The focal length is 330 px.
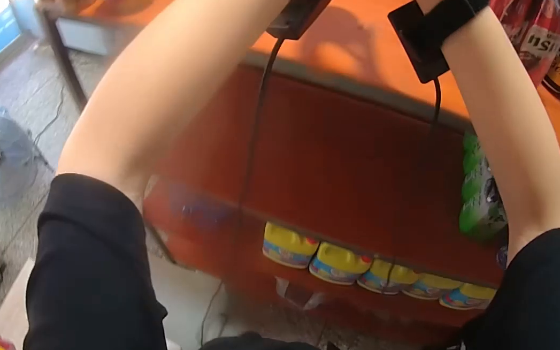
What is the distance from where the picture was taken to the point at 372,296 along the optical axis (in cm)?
115.7

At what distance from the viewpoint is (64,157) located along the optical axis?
0.169 meters

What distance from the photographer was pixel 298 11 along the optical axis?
0.718 ft

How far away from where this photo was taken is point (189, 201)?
103.2cm

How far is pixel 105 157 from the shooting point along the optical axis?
0.164 meters

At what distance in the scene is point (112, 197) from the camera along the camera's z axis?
16.5 cm

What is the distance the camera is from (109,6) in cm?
37.4

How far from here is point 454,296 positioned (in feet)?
2.783
